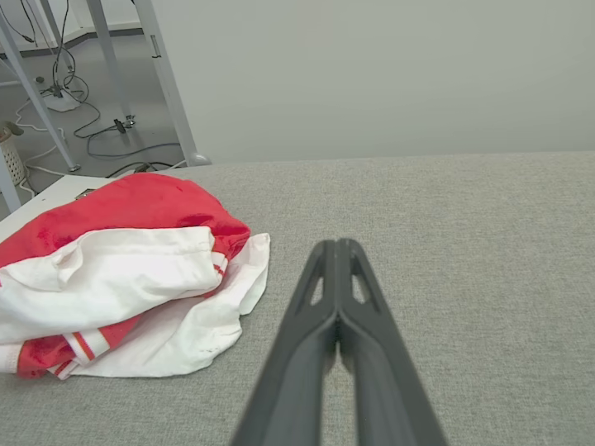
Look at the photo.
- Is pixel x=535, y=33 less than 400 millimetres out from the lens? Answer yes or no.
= no
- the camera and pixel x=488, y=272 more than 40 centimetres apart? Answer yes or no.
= no
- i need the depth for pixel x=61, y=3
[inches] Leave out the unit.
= 98
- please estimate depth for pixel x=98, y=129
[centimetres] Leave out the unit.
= 161
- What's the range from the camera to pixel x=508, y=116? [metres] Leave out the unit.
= 0.61
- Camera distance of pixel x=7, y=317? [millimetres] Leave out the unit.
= 241
